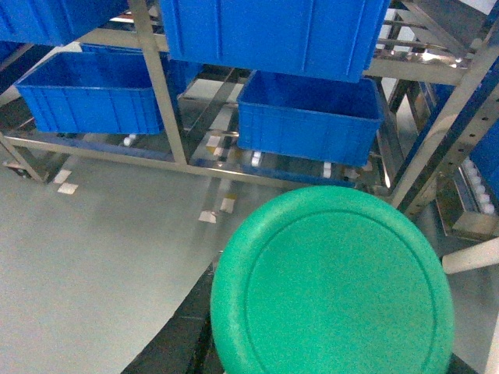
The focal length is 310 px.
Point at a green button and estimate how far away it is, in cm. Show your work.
Pixel: (335, 295)
Endpoints: (213, 280), (447, 280)
Apparent size = 447 − 213 = 234 px
Actual size ≈ 5.0 cm
Depth = focal length × actual size / apparent size = 310 × 5.0 / 234 = 6.6 cm
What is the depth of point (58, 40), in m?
0.56
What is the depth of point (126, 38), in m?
0.67
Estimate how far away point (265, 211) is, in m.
0.07
